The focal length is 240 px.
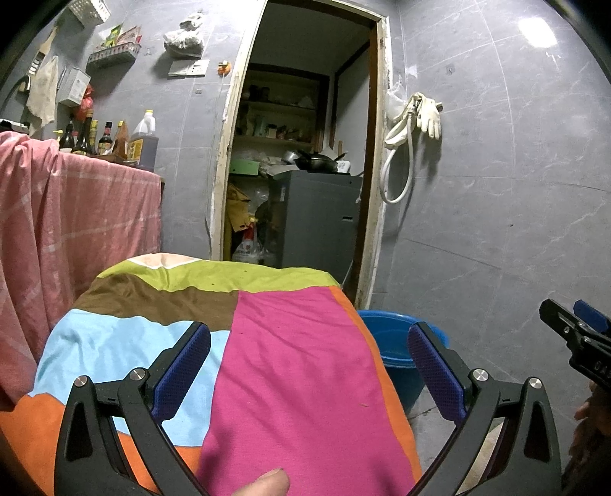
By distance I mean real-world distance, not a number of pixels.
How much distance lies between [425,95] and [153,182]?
3.926 ft

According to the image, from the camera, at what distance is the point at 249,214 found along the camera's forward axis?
1905 millimetres

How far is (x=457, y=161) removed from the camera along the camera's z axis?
709 millimetres

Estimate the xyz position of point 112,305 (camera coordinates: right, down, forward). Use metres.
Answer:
(-0.281, 0.069, 0.247)

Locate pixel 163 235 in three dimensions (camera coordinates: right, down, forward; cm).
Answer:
(-56.8, -8.5, 80.0)

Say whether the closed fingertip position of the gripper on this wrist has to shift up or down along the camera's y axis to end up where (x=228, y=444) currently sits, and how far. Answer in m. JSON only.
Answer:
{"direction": "down", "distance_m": 0.092}

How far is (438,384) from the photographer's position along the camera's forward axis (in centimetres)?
7.1

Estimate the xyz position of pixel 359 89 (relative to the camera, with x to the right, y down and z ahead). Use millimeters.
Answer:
(413, -1329, 1470)

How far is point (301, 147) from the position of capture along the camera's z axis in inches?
83.01

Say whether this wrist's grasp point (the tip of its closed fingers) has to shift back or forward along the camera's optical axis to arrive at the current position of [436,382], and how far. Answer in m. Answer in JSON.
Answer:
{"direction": "back", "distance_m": 0.057}

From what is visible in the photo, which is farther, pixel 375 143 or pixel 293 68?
pixel 293 68

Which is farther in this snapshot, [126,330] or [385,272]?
[385,272]

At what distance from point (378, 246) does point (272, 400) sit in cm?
101.3

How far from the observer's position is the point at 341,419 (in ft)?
0.555

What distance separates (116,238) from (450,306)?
3.506 ft

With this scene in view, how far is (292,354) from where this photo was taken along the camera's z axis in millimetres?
245

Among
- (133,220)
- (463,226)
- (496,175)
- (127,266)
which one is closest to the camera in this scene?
(127,266)

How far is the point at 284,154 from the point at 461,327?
2.017 m

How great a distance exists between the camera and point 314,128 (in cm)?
207.5

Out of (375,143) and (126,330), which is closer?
(126,330)

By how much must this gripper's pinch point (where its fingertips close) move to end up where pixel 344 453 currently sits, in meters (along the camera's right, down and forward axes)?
(0.029, 0.116, 0.000)

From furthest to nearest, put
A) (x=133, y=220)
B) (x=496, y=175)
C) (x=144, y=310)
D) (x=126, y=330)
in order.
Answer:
1. (x=496, y=175)
2. (x=133, y=220)
3. (x=144, y=310)
4. (x=126, y=330)

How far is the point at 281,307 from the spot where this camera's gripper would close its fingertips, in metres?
0.232

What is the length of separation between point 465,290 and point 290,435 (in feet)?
2.621

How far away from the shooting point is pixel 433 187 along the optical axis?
33.50 inches

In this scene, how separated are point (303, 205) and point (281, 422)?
4.086 ft

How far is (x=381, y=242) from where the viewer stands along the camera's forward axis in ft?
3.599
